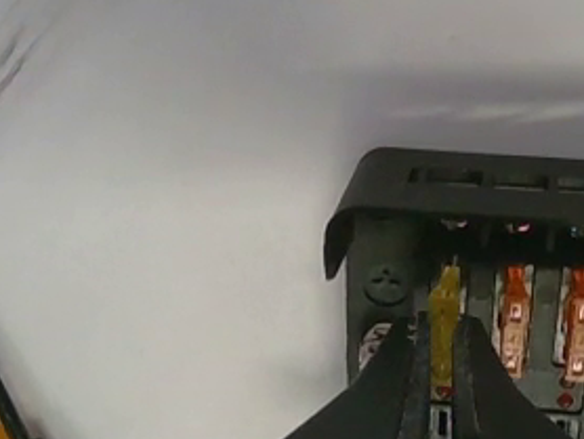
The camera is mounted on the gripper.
What's the depth to point (19,74)? A rough figure will do. Spell it out.
one hundred eighty-nine millimetres

What's the depth to point (116,219)? A rough figure will do. Spell it out.
one hundred ninety-nine millimetres

What's the depth to point (5,437)? A rough figure will do. Spell it out.
two hundred thirty-two millimetres

What's the depth to point (316,7)? A rough figure will do. Spell it out.
one hundred sixty-six millimetres

What's the depth to point (425,47)? A rough figure will do. Spell it out.
one hundred sixty-four millimetres

What's the depth to point (251,108)? A rough figure will do. Spell it out.
one hundred seventy-nine millimetres

Measure point (377,5) to point (116,219), straight line. A rough figure will do. Spell it out.
eighty millimetres

If I'm looking through this camera, how far away is point (377,5)? A rough figure will do. Spell it out.
one hundred sixty-two millimetres

